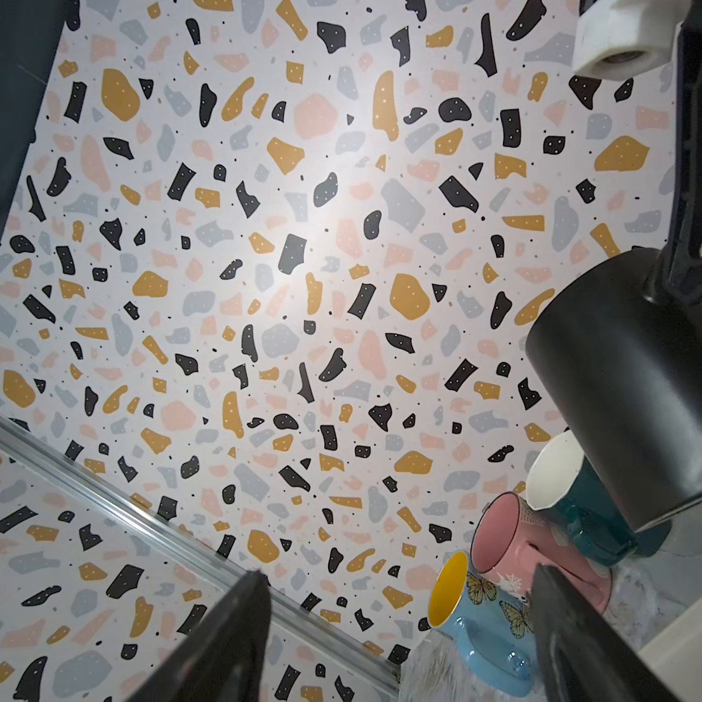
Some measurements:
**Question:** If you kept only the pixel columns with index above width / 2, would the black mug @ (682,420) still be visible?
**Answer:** yes

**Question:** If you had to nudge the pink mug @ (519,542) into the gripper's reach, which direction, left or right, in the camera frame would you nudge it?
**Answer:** left

